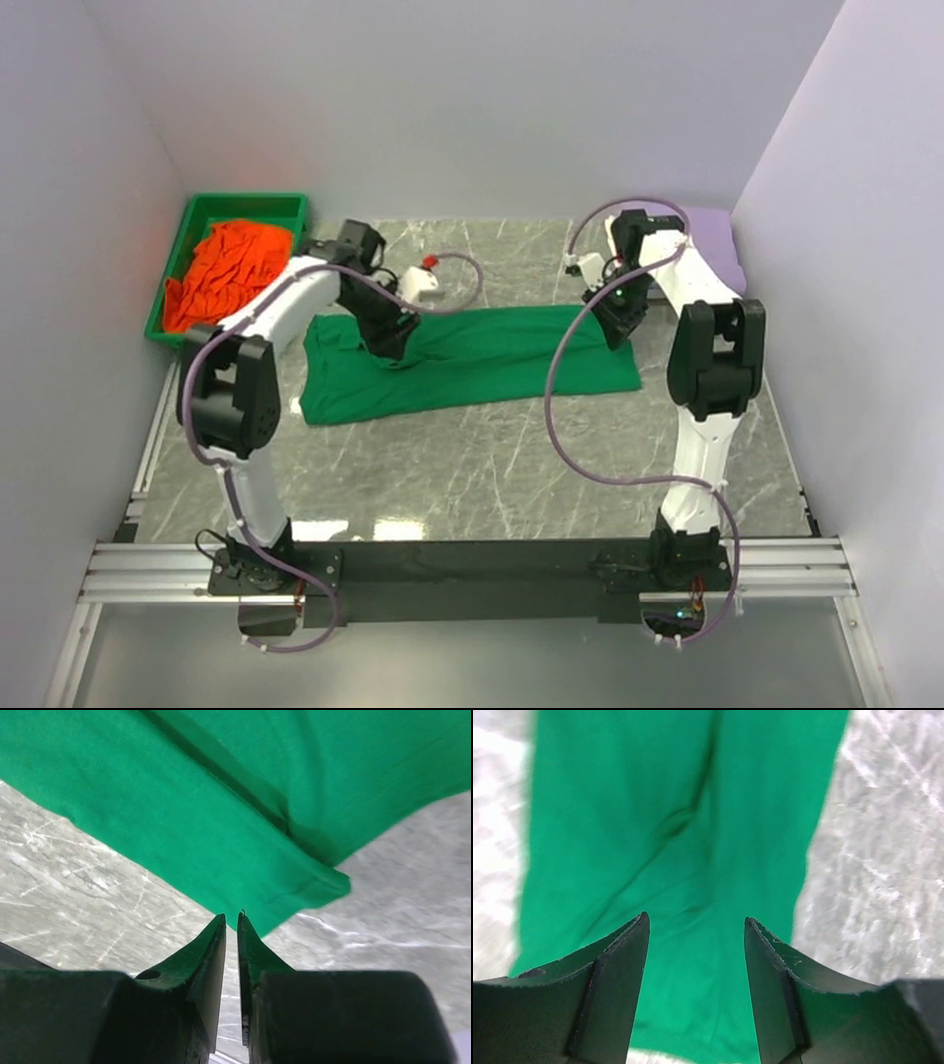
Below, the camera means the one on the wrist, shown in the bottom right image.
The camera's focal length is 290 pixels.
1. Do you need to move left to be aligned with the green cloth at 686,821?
yes
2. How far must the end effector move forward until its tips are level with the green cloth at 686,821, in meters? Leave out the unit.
0.091
